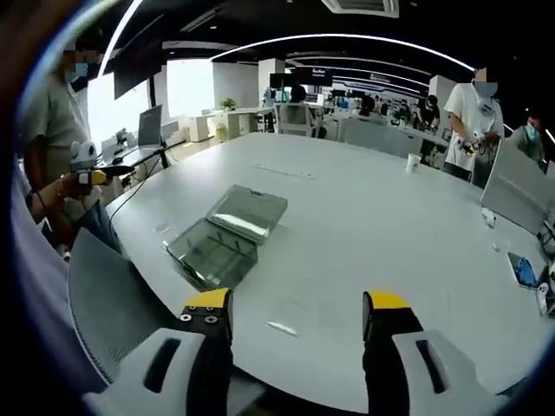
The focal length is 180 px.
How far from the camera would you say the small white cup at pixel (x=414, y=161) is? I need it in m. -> The small white cup at pixel (x=414, y=161) sits about 0.740 meters away.
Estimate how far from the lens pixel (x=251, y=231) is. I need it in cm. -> I'd say 36.3 centimeters.
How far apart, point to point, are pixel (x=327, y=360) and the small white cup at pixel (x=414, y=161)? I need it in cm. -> I get 90.9 centimeters.
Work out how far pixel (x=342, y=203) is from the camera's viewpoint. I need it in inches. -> Around 20.7 inches.
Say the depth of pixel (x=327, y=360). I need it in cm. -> It's 19.2 centimeters away.
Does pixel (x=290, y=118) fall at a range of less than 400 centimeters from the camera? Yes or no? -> Yes.
